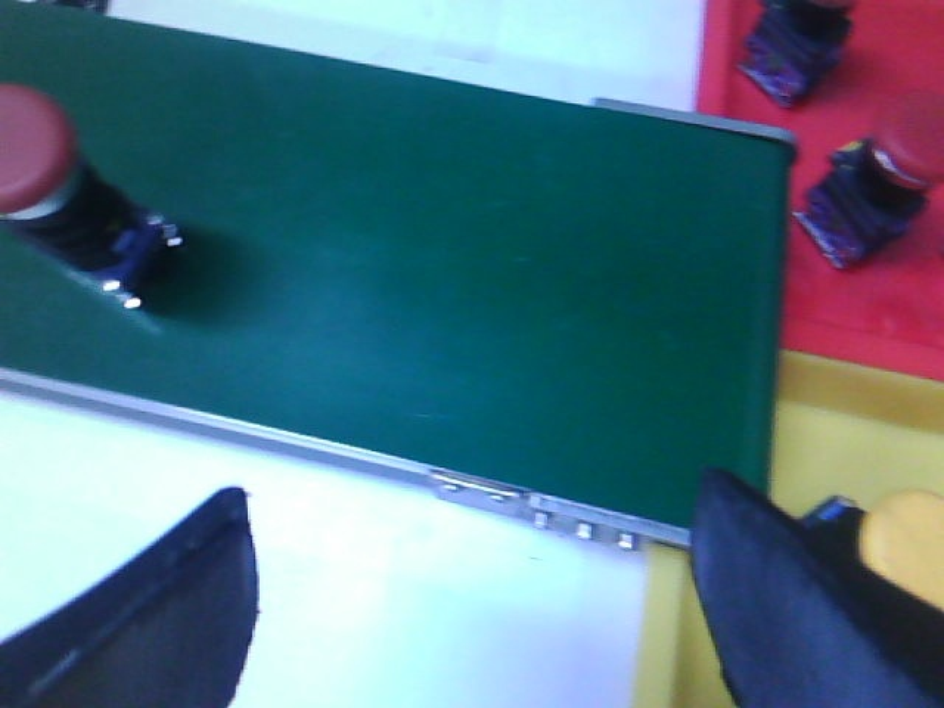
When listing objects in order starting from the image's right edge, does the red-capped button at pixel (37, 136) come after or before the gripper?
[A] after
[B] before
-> A
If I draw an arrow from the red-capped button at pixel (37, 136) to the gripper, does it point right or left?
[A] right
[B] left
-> A
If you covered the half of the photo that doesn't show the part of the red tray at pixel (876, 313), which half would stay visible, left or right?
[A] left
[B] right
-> B
